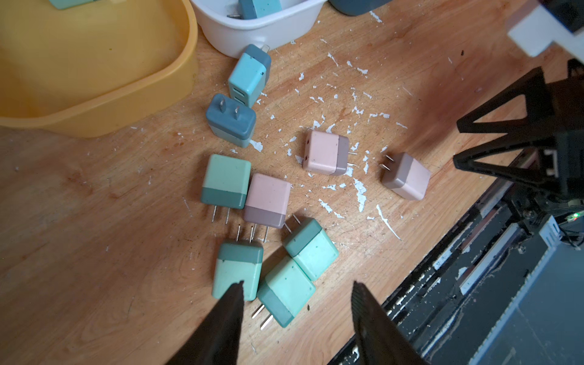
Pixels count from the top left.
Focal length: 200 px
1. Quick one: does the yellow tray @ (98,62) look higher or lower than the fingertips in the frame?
higher
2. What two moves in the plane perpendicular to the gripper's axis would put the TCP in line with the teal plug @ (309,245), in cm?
1.4 centimeters to the right; 6.1 centimeters down
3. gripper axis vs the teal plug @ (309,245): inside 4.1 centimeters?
no
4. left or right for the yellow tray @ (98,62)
left
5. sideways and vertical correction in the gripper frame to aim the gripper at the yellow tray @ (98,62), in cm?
19.6 centimeters to the left; 9.1 centimeters up
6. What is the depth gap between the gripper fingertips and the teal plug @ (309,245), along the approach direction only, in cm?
9.1 centimeters
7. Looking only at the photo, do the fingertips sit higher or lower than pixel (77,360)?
higher
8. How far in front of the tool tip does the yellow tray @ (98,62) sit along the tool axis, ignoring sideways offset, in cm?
16.7 centimeters
